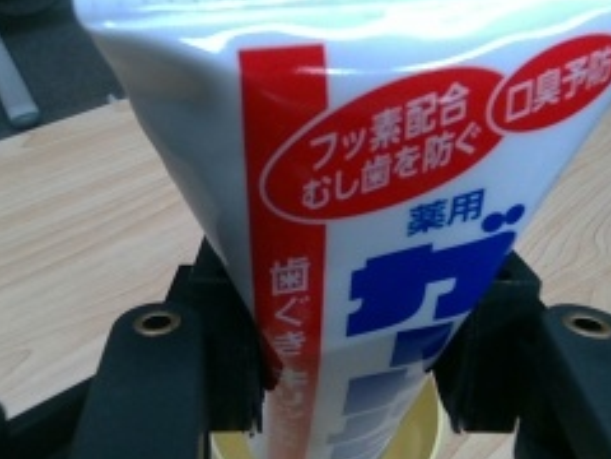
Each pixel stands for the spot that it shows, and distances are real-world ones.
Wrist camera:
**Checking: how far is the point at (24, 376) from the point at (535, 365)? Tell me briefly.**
Close to 11in.

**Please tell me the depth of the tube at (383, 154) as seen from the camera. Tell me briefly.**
Roughly 2in from the viewpoint.

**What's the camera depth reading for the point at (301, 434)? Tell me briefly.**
Depth: 4in.

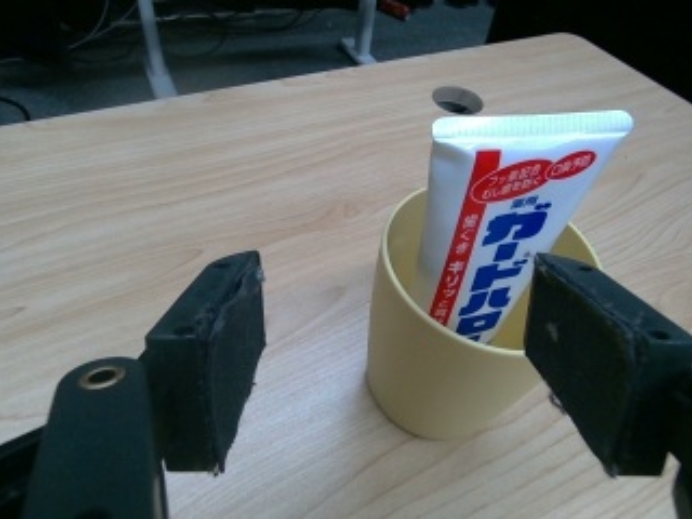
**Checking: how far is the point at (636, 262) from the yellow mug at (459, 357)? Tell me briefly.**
Close to 9in.

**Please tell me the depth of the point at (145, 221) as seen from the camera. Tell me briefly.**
Roughly 12in from the viewpoint.

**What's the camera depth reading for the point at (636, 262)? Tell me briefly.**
Depth: 13in.

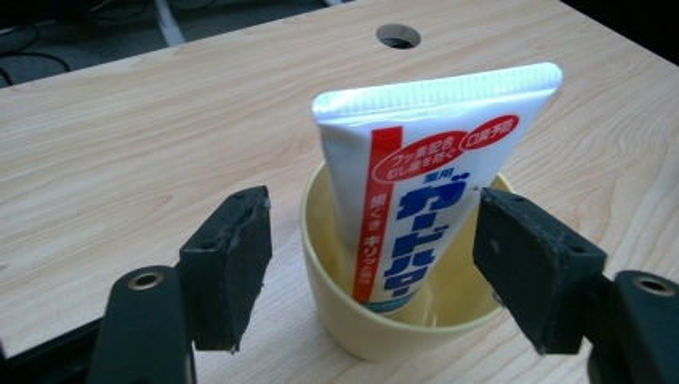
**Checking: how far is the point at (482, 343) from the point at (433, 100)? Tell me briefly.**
Close to 7in.

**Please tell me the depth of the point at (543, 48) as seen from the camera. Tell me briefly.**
Roughly 15in from the viewpoint.

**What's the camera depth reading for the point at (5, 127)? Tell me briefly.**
Depth: 11in.

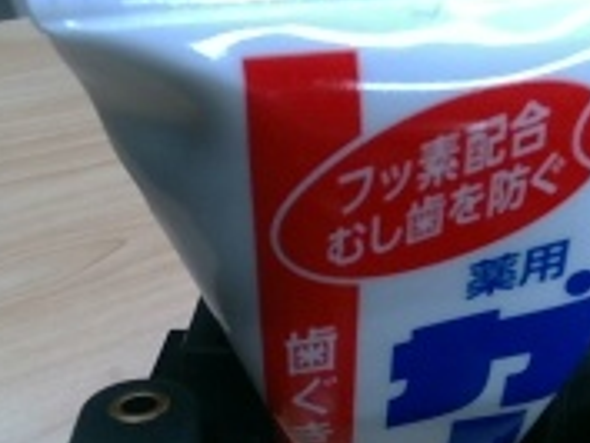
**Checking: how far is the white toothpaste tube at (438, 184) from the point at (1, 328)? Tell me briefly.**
Close to 11in.

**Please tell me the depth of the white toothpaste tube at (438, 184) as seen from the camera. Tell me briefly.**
Roughly 2in from the viewpoint.

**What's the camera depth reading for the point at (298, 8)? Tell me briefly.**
Depth: 2in.

